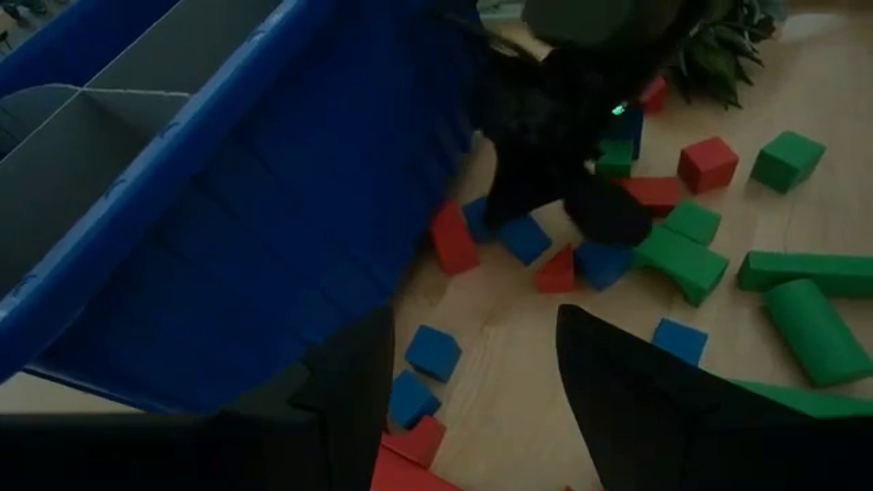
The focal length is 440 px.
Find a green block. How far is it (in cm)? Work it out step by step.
Position in the image: (789, 157)
Opposite edges: (763, 148), (810, 173)
Apparent span = √((810 − 763)² + (173 − 148)²) = 53 px
Actual span ≈ 3.8 cm
Distance from the camera = focal length × actual span / apparent span = 440 × 3.8 / 53 = 31.5 cm
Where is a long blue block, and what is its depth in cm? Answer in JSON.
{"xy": [679, 340], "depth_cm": 28.6}
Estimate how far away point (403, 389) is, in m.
0.313
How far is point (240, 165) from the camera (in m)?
0.204
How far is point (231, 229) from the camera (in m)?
0.206
